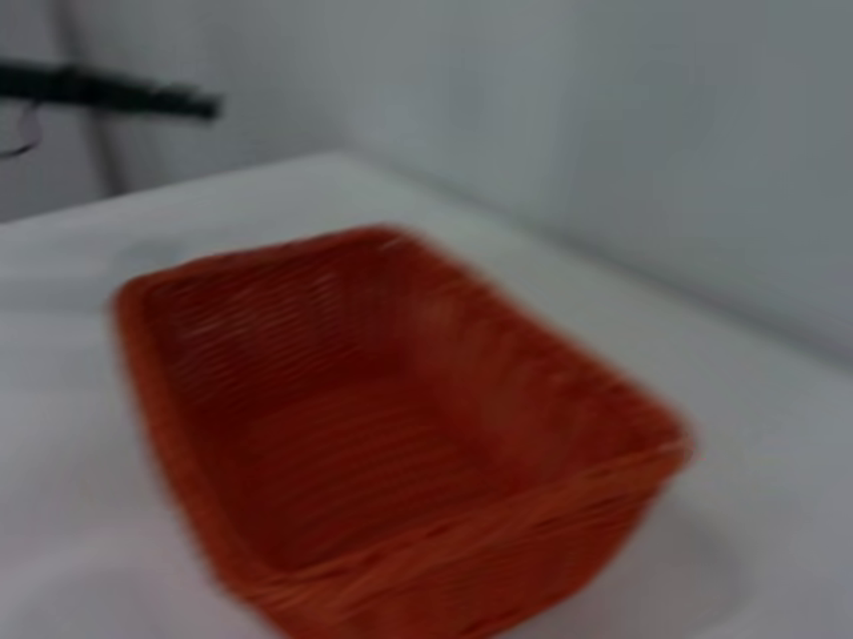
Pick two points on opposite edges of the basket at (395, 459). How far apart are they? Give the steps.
Real size ≈ 29.6 cm
Edges: (144, 277), (572, 592)
Apparent size = √((572 − 144)² + (592 − 277)²) = 531 px
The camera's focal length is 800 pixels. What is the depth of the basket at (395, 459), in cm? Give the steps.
Distance from the camera = focal length × real size ÷ apparent size = 800 × 29.6 ÷ 531 = 44.6 cm
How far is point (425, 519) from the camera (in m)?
0.425
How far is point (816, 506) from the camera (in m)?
0.428
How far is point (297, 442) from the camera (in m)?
0.487
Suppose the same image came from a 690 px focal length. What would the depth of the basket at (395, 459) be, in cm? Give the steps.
Distance from the camera = focal length × real size ÷ apparent size = 690 × 29.6 ÷ 531 = 38.5 cm
